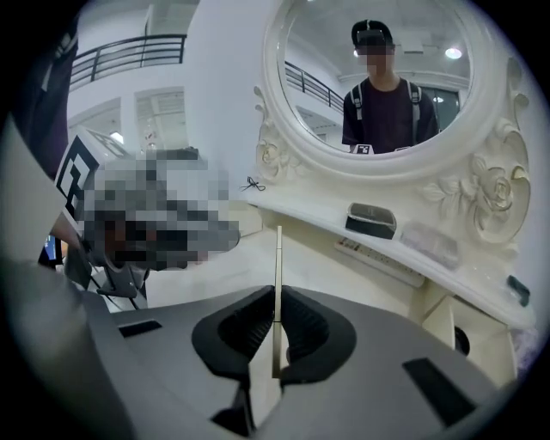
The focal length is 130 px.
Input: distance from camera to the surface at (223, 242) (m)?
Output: The depth is 0.121 m.
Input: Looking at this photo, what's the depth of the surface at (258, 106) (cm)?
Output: Looks like 32.4 cm.
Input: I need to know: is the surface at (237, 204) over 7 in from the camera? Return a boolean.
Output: true
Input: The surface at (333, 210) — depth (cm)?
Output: Looks like 22.1 cm.
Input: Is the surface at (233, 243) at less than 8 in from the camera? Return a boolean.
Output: true
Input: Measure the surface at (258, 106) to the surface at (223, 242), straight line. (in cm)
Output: My estimate is 43.2 cm.
